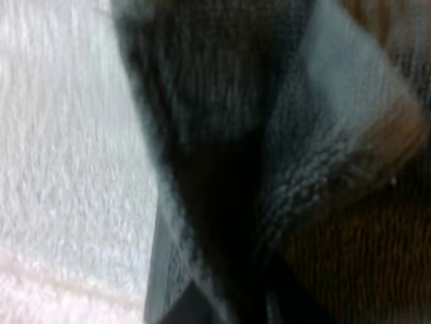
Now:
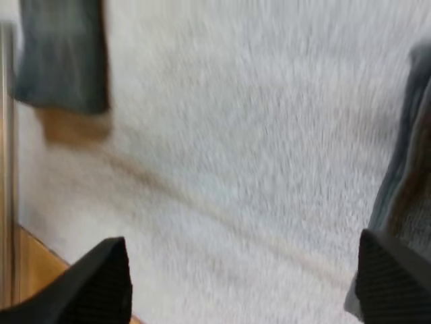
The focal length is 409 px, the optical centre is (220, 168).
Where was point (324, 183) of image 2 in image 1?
[89, 185]
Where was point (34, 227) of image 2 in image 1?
out of view
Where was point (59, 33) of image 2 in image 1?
out of view
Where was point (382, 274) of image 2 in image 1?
on the gripper
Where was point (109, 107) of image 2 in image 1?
out of view
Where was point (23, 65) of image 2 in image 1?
out of view
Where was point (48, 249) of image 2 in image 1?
out of view
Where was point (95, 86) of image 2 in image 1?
out of view
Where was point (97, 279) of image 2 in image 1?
on the gripper
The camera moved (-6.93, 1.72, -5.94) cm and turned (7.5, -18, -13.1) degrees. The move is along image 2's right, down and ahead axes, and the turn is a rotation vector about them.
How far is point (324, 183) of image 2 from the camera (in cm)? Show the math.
Same point in image 1: (89, 185)
Lens distortion: small
With the camera's turn undone = (89, 185) rotated by (-7.5, 18, 13.1) degrees = (214, 222)
Shift in x = 214 − 324 = -110 px
Pixels from centre = 214 − 220 = -6 px
Depth = (focal length × move right − pixels from centre × move ahead) / shift = (409 × (-6.93) − (-6) × (-5.94)) / (-110) = (-2834.37 − 35.64) / (-110) = -2870.01 / (-110) = 26.1 cm
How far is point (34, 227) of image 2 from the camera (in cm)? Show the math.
Same point in image 1: out of view, so can't triangulate
Depth by eye ≈ 53.2 cm
